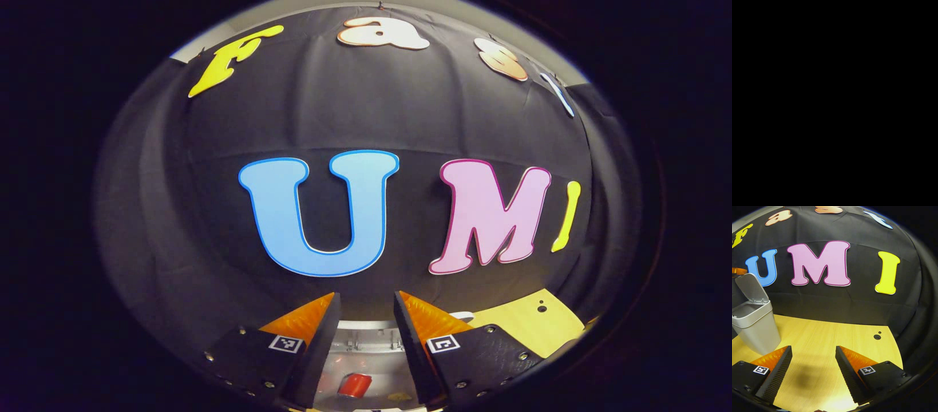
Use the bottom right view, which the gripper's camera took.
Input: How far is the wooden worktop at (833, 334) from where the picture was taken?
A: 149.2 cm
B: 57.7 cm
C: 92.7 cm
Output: B: 57.7 cm
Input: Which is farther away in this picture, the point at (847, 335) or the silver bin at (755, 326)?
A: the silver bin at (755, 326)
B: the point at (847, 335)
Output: B: the point at (847, 335)
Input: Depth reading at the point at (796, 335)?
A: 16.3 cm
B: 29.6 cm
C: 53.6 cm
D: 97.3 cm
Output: C: 53.6 cm
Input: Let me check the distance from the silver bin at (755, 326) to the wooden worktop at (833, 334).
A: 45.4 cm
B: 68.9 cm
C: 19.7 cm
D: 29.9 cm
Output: A: 45.4 cm
